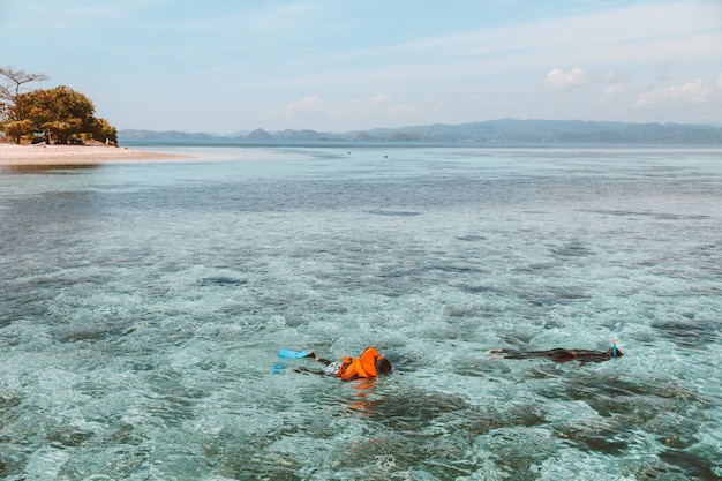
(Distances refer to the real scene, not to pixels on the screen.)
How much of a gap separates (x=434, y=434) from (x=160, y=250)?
19.3 metres

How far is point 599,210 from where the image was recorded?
41.9 m

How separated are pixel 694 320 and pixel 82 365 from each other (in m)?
16.8

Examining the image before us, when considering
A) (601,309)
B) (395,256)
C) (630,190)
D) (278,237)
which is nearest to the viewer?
(601,309)

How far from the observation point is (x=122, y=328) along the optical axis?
16156 mm

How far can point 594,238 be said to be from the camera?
1199 inches

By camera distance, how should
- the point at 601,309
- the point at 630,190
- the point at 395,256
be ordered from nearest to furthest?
the point at 601,309, the point at 395,256, the point at 630,190

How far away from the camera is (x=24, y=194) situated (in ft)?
158

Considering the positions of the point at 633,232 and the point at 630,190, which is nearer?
the point at 633,232

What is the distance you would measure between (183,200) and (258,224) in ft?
48.4

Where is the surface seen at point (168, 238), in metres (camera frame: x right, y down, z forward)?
(-9.85, -0.12, 29.73)

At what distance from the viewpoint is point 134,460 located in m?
9.76

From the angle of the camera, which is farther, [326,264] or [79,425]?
[326,264]

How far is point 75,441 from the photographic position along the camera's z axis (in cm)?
1030

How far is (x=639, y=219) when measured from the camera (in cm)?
3709

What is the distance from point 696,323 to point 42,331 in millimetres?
18364

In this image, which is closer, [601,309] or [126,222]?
[601,309]

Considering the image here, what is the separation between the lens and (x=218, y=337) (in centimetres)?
1559

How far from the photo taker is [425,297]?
19406 mm

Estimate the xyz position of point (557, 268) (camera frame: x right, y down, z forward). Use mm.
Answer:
(7970, 1122, 23484)

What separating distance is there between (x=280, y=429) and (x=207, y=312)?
7.77 metres

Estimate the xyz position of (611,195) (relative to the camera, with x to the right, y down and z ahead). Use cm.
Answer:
(2278, -409, 5262)

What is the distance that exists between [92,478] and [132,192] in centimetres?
4704
